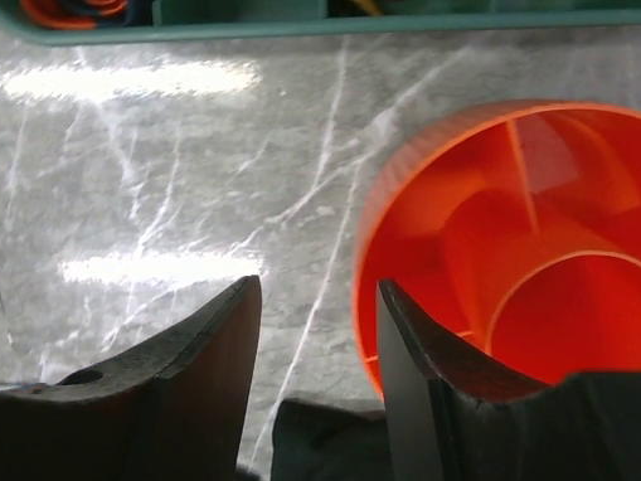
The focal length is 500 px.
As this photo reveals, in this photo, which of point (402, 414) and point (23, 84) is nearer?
point (402, 414)

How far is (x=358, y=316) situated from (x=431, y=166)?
91mm

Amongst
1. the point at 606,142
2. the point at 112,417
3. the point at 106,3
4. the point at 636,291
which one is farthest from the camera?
the point at 606,142

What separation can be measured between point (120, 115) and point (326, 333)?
0.17 meters

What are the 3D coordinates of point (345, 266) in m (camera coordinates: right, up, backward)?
(0.014, -0.015, -0.283)

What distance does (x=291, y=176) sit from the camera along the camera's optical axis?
269 millimetres

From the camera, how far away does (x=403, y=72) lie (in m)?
0.25

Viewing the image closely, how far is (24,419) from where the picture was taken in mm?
45

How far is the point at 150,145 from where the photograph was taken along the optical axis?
0.27 metres

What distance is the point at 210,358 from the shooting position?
96 millimetres

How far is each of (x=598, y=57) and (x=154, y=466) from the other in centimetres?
26.7

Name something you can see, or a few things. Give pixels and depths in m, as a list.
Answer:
- orange organiser (406, 226): 0.249 m

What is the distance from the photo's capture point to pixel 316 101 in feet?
0.84

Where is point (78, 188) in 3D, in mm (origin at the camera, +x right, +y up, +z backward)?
(-135, 29, -277)

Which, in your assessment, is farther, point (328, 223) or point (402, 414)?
point (328, 223)

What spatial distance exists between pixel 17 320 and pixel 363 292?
0.763 ft

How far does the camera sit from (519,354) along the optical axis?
207 millimetres

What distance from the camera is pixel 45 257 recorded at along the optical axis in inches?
11.48
